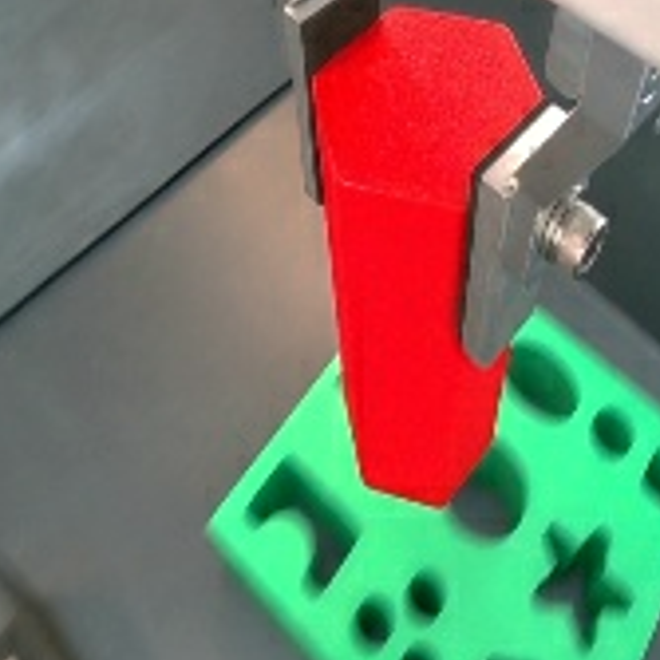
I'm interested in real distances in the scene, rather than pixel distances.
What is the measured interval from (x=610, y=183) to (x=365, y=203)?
15.29 inches

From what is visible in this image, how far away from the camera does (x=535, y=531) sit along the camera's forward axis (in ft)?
1.167

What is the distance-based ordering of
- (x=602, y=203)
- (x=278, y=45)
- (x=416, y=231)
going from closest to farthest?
(x=416, y=231), (x=602, y=203), (x=278, y=45)

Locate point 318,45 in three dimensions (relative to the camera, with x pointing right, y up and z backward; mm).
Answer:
(-2, 46, -134)

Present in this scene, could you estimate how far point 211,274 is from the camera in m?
0.515

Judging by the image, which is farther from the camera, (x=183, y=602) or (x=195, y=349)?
(x=195, y=349)

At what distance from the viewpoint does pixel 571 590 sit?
1.261 ft

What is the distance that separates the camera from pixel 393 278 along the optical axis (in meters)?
0.129

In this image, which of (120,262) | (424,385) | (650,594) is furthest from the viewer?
(120,262)

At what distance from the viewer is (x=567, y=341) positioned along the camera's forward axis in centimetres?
41.2

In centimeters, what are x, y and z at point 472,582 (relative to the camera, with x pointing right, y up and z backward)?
(8.2, -10.9, -34.5)

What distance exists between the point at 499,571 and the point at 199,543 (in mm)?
198

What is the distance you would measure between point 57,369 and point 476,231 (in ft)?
1.435

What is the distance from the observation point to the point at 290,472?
0.399 metres

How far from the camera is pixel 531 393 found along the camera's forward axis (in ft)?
1.442

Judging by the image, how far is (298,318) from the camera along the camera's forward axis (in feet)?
1.615

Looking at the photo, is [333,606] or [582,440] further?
[582,440]

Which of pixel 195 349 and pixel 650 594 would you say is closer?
pixel 650 594

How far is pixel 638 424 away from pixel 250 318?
0.289 m

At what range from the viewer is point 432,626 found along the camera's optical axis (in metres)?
0.336

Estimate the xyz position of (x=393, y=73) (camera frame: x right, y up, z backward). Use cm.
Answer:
(1.4, 4.1, -13.2)

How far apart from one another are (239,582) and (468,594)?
0.151m

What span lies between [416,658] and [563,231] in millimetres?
285
